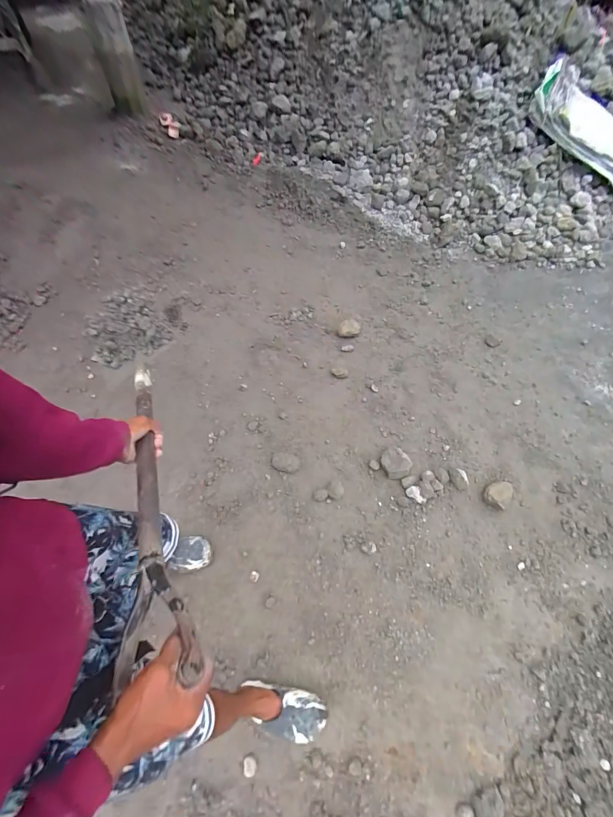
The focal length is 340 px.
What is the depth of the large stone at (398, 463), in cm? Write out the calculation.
Edges: (387, 448), (404, 477)
Actual size ≈ 13.1 cm
Size in the image = sqrt((404 - 387)^2 + (477 - 448)^2) = 34 px
Distance = focal length * actual size / size in the image = 340 * 13.1 / 34 = 131.0 cm
